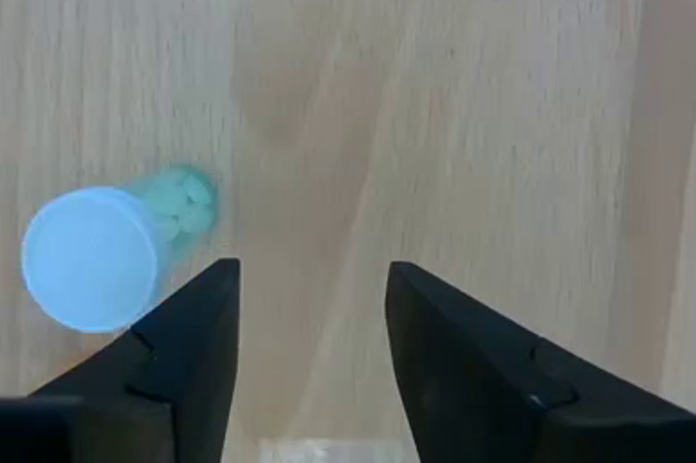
fingertips to the white cap, full move in tool frame pls
1) right by 1.6 inches; up by 0.2 inches; forward by 0.1 inches
2) left by 1.6 inches; up by 0.2 inches; forward by 0.1 inches
2)
